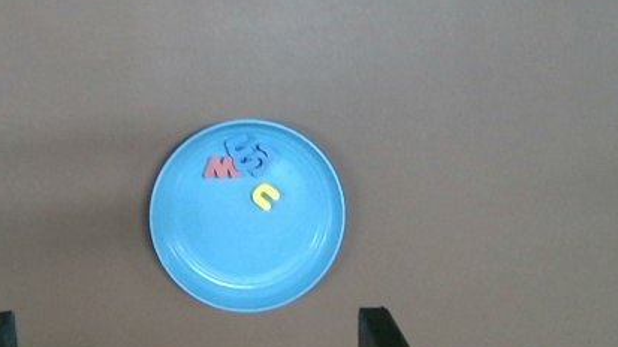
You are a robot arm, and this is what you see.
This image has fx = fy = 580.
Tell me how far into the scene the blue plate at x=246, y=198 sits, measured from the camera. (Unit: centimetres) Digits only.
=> 60.3
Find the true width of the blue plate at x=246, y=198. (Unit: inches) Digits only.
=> 7.8
